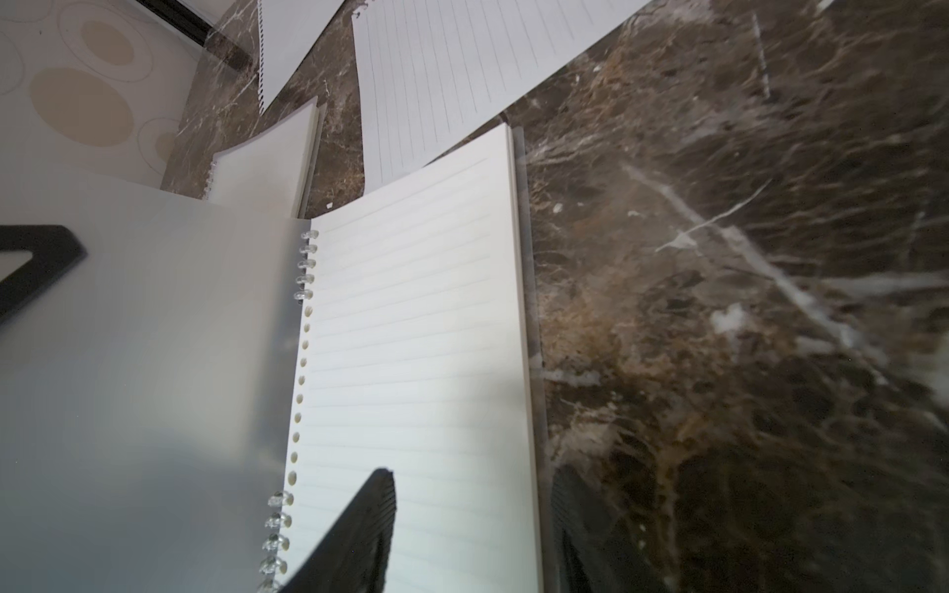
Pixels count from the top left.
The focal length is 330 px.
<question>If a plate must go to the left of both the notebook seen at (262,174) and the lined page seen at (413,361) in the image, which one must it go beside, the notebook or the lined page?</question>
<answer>The notebook</answer>
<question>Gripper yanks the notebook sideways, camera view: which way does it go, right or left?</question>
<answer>Right</answer>
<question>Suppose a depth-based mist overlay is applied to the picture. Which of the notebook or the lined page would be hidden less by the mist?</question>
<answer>The lined page</answer>
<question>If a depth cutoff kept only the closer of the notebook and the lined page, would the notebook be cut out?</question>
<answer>Yes</answer>
